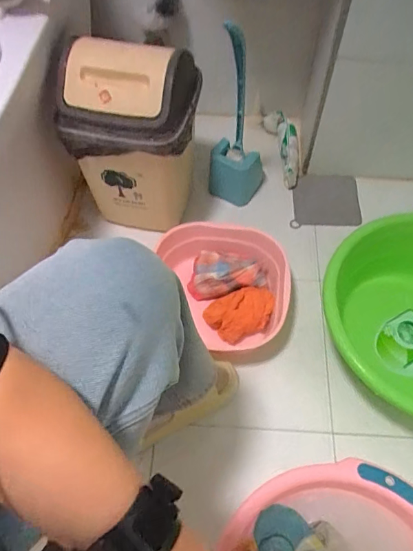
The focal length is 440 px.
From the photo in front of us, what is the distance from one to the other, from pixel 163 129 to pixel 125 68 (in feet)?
0.37

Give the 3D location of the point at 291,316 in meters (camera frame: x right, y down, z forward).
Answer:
(0.168, 0.081, 0.870)

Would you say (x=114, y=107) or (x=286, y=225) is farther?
(x=286, y=225)

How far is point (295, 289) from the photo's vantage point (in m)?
0.90

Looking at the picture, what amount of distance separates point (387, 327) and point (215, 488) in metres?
0.44

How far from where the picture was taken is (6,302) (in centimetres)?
33.8

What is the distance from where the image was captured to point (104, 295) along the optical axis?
0.33 meters

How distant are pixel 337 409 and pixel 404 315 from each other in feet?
0.82

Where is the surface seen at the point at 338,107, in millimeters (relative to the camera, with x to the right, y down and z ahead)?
(288, -368, 962)

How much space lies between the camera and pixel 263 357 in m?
0.83

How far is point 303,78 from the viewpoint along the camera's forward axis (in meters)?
1.12

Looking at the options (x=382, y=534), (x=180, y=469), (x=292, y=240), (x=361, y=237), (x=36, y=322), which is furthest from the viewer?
(x=292, y=240)

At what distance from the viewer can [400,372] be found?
80.4cm

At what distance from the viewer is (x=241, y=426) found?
766mm

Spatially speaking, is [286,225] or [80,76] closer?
[80,76]

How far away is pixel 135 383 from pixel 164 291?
0.08 metres

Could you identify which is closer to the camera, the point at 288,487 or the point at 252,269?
the point at 288,487

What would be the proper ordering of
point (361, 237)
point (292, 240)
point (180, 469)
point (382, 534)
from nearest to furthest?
point (382, 534), point (180, 469), point (361, 237), point (292, 240)

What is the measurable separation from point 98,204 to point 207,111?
0.38 metres

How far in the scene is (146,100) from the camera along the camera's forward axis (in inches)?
28.41

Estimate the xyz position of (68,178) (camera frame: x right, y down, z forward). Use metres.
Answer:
(-0.265, -0.187, 0.844)

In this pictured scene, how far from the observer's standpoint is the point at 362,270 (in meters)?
0.86

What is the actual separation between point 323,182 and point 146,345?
0.87 metres
